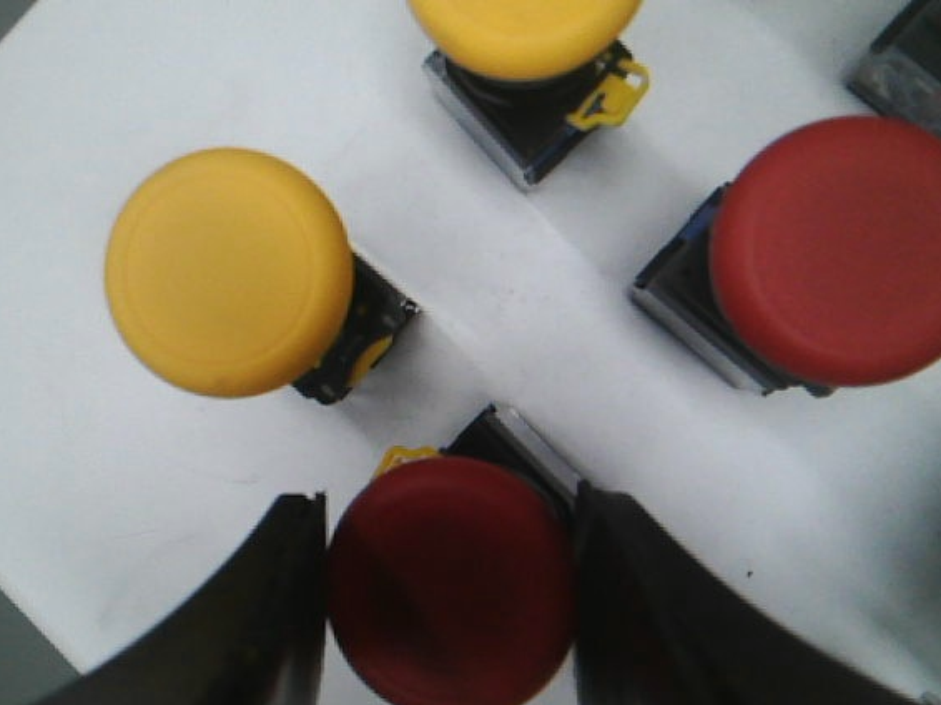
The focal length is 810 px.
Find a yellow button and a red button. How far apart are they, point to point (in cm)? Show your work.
Yellow button: at (231, 275), depth: about 12.2 cm
Red button: at (843, 248), depth: about 11.5 cm
Offset across the image: about 8.8 cm
Depth offset = 12.2 - 11.5 = 0.7 cm
Distance = sqrt(offset across the image^2 + depth offset^2) = sqrt(8.8^2 + 0.7^2) = 8.8 cm
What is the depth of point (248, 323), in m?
0.12
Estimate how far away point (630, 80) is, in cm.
18.9
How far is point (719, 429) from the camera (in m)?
0.19
